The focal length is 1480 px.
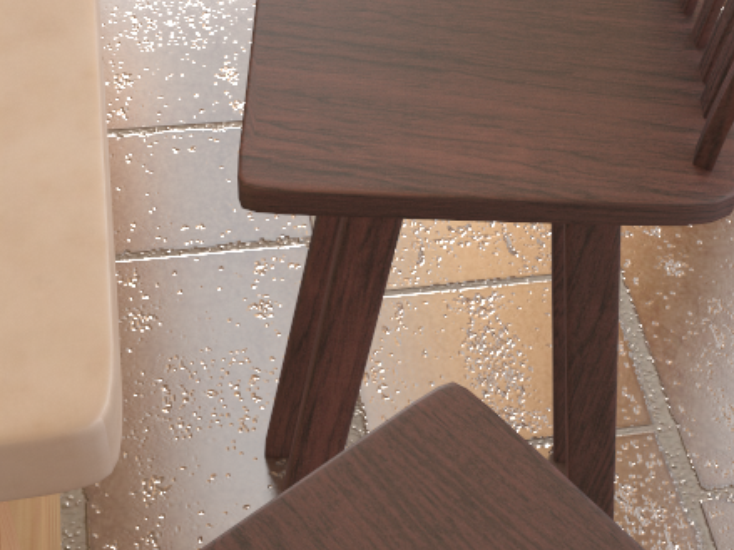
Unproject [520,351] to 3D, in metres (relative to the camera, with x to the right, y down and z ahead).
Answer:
(0.23, 0.11, 2.19)

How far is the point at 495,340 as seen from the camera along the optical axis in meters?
2.20

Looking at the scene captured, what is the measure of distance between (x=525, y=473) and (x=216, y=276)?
130cm

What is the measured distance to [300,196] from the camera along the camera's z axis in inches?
47.1

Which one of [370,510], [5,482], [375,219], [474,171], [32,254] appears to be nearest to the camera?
[5,482]

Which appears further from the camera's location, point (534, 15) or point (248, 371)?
point (248, 371)

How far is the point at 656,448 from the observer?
2.08m

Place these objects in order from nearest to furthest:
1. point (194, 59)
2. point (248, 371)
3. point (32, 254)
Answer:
point (32, 254)
point (248, 371)
point (194, 59)

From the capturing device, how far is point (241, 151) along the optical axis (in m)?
1.22

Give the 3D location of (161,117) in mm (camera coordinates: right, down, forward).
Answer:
(-335, -259, 2493)

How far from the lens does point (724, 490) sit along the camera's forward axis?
203 cm

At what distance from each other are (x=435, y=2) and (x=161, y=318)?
3.19 feet

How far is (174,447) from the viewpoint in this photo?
6.77 feet

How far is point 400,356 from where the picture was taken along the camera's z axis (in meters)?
2.18

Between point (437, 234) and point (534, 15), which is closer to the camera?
point (534, 15)

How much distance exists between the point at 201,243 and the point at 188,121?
0.27 m

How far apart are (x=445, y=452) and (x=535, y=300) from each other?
1244 millimetres

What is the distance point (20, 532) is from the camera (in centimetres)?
173

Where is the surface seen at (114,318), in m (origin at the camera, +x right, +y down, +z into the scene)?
(-0.10, 0.02, 0.59)

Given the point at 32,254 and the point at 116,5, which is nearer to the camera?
the point at 32,254

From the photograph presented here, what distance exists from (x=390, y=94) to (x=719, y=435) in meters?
1.03

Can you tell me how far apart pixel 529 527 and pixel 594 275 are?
0.44 metres

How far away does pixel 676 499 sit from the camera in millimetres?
2022
